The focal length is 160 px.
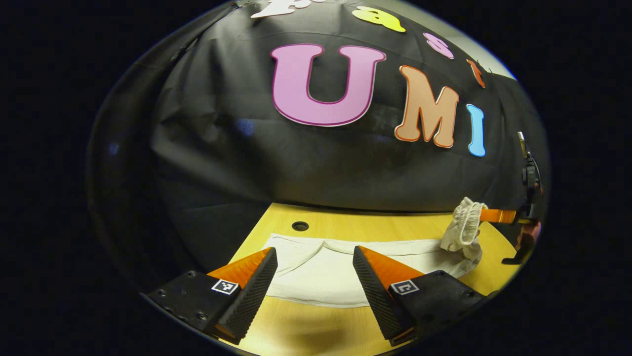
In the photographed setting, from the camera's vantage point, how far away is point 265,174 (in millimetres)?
491

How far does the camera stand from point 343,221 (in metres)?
0.504

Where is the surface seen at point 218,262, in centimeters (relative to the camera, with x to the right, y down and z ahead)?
(-40.3, 38.3, 48.2)

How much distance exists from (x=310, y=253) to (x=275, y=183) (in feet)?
0.910

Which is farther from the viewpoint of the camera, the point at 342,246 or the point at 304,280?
the point at 342,246

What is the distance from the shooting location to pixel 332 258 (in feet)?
1.112

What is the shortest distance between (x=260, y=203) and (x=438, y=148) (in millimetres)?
671

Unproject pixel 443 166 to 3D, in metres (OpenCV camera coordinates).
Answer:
(0.466, -0.060, 0.440)

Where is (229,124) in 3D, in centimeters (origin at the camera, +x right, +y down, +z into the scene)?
(-26.2, -19.4, 39.9)

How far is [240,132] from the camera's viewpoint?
1.369ft

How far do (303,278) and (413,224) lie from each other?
0.441 metres

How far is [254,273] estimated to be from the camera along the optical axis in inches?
3.59

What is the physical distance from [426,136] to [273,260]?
540mm

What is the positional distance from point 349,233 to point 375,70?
0.545 metres

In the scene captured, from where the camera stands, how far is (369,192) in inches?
19.94

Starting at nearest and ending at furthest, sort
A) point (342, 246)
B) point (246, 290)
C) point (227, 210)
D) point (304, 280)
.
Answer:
point (246, 290) → point (304, 280) → point (342, 246) → point (227, 210)

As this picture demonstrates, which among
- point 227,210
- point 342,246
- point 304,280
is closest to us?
point 304,280

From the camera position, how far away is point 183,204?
0.403 m

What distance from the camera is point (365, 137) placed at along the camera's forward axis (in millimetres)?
419

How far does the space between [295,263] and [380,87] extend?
0.557m

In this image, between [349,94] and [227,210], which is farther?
[227,210]

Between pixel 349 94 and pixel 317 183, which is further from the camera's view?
pixel 317 183

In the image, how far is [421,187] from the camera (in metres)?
0.483
